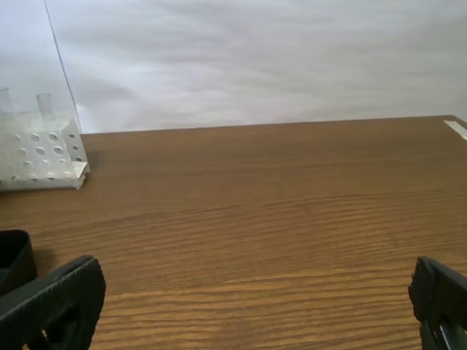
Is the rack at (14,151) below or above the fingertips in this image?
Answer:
above
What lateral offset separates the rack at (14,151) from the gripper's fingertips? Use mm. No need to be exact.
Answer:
328 to the left
